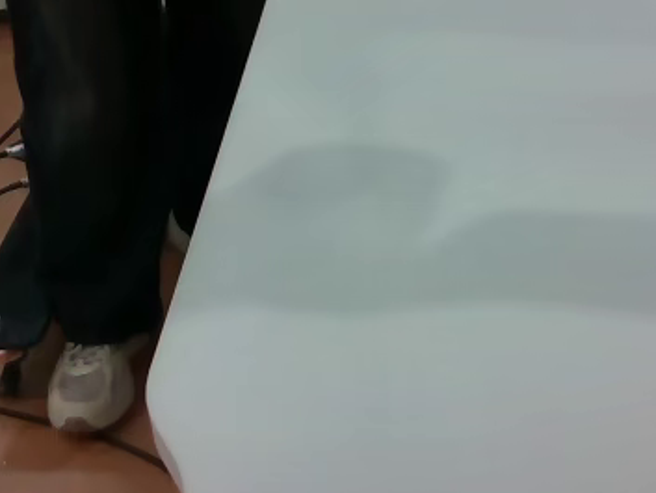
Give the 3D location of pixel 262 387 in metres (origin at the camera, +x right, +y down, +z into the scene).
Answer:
(-0.023, 0.049, 0.394)

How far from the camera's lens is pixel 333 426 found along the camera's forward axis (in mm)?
378

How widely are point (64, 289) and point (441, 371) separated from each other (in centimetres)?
102.0

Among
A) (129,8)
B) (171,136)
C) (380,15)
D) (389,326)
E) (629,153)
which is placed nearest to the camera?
(389,326)

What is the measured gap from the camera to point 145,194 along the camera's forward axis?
4.445ft

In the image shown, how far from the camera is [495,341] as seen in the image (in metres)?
0.407

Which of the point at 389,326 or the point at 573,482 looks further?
the point at 389,326

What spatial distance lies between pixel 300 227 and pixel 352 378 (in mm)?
91

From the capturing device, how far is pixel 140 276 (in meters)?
1.381

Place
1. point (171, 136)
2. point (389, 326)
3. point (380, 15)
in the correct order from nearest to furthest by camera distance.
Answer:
point (389, 326) < point (380, 15) < point (171, 136)

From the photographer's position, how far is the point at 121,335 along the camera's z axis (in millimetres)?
1394

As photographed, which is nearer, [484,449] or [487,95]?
[484,449]

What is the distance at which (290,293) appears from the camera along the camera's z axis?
17.10 inches

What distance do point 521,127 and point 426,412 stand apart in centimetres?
18.7

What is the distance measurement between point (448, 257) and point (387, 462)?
0.356ft

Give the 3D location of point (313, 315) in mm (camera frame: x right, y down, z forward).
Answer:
(-6, 26, 423)

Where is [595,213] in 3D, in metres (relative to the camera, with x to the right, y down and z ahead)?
(0.111, -0.014, 0.465)

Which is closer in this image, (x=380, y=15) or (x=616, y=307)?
(x=616, y=307)

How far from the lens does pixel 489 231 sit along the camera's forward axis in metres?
0.459

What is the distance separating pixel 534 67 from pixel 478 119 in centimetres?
5.7

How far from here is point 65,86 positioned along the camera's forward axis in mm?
1239

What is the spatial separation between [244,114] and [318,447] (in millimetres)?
214

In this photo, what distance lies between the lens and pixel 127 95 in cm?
126.9
